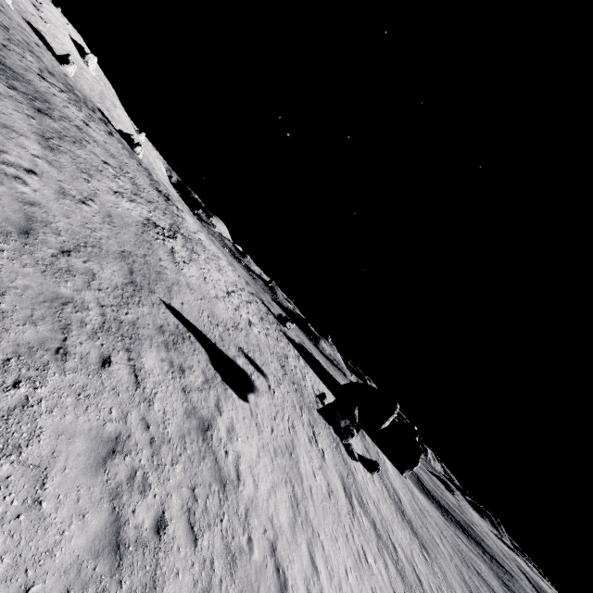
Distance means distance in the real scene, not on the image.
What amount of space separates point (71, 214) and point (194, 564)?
11995 mm

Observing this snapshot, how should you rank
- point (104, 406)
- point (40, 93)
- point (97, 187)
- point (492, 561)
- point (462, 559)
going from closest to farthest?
point (104, 406), point (97, 187), point (40, 93), point (462, 559), point (492, 561)

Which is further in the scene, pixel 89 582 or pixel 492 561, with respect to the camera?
pixel 492 561

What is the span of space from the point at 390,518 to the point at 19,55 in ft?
145

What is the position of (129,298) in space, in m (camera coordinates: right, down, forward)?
(-6.32, 0.09, 11.21)

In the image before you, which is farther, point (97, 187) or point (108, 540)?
point (97, 187)

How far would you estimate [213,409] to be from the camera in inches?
450

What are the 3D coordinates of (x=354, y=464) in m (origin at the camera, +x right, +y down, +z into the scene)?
(5.35, 15.53, 27.38)

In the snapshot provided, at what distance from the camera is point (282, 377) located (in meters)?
23.5

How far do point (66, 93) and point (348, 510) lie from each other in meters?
34.6

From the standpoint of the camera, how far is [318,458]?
19156 mm

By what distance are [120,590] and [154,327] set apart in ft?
25.7

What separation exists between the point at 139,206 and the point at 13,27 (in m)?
20.2

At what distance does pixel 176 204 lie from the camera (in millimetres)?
33094

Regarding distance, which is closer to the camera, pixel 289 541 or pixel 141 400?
pixel 141 400

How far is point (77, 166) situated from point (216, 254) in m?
19.3

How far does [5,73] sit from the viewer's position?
1380 cm

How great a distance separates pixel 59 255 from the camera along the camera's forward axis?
916 centimetres

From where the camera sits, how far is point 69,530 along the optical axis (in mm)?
4941

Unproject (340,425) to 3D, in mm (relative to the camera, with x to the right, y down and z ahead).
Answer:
(2646, 7772, 17828)

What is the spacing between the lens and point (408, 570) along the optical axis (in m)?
21.9

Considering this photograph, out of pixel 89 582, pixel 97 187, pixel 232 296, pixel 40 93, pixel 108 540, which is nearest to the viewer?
pixel 89 582

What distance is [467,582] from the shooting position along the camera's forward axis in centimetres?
3672
